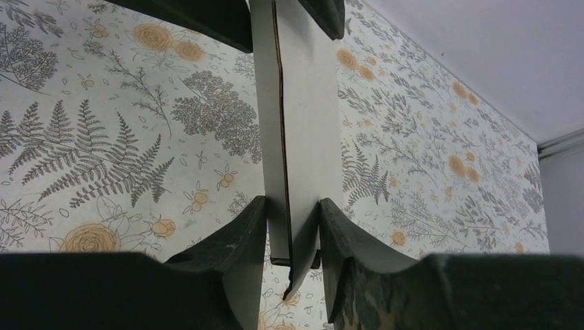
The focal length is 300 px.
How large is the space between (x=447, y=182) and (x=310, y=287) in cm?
30.7

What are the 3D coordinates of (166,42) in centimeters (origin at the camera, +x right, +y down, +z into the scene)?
(-15.0, -14.7, 34.6)

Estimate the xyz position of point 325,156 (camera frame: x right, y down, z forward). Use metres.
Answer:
(0.017, -0.007, 0.169)

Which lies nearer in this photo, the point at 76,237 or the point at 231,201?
the point at 76,237

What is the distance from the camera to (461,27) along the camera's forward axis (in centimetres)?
58.8

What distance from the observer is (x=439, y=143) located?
0.515 m

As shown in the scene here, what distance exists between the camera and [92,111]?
0.921ft

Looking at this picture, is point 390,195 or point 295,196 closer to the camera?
point 295,196

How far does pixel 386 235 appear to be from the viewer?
38.5cm

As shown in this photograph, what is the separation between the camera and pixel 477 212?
491 millimetres

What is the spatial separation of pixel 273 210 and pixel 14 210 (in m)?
0.226

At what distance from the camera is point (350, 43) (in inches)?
20.02

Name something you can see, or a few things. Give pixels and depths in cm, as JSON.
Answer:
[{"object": "floral counter", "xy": [102, 137], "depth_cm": 27.6}, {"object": "flattened white paper box", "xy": [302, 137], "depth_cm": 14.0}]

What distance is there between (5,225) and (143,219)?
0.094 metres

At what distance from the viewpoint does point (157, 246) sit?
26.3 cm

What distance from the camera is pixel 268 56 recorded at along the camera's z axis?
129mm

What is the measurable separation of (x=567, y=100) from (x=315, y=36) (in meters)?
0.741

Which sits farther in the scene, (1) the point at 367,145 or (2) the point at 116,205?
(1) the point at 367,145
